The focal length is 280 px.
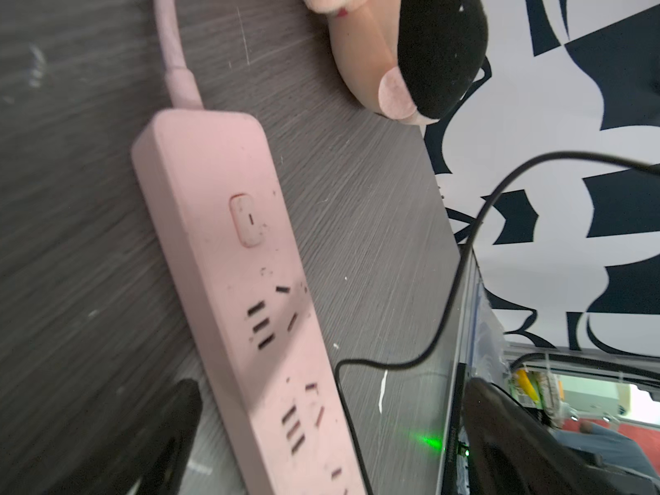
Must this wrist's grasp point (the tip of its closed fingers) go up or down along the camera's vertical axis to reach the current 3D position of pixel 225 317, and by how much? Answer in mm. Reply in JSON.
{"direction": "up", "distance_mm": 27}

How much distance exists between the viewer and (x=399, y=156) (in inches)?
11.84

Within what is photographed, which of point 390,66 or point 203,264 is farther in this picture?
point 390,66

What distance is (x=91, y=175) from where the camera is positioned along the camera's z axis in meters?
0.088

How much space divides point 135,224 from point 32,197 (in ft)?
0.086

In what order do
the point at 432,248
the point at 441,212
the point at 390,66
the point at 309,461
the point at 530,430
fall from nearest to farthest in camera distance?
the point at 530,430, the point at 309,461, the point at 390,66, the point at 432,248, the point at 441,212

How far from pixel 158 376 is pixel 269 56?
160 millimetres

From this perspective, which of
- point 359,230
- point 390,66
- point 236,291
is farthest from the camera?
point 359,230

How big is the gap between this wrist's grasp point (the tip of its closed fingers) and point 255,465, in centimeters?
3.7

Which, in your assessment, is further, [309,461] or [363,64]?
[363,64]

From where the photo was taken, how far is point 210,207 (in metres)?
0.087

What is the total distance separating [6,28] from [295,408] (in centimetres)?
14.4

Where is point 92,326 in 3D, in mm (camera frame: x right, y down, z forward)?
(-74, 23, 86)

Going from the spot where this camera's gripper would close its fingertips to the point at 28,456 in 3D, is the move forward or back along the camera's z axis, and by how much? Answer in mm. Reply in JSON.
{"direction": "back", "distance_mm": 22}

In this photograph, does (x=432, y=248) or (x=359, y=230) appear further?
(x=432, y=248)

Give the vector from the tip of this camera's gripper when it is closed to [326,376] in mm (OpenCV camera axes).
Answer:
(0, 6, 27)

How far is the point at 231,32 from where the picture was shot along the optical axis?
0.137 m

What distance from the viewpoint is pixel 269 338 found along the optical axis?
0.330ft

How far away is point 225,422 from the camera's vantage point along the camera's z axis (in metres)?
0.109

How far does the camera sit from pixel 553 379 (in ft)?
1.949

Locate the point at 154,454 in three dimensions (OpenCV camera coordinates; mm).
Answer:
(-48, 53, 77)

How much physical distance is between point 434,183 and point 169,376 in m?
0.380

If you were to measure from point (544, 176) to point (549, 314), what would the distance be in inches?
11.07

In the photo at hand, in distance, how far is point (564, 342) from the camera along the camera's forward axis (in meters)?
0.563

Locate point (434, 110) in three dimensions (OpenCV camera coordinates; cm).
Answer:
(7.0, -8.6, 18.3)

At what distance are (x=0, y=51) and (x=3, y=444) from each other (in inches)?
3.86

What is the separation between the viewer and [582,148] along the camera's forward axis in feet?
1.183
